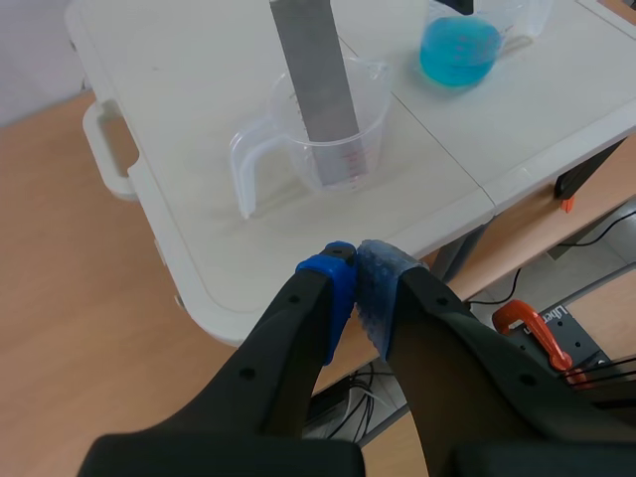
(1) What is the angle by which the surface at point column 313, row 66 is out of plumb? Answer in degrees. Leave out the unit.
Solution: 35
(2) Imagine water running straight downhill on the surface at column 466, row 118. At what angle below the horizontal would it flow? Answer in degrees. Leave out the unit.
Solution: 0
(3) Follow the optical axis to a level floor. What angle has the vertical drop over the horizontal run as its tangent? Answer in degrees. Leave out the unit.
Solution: 64
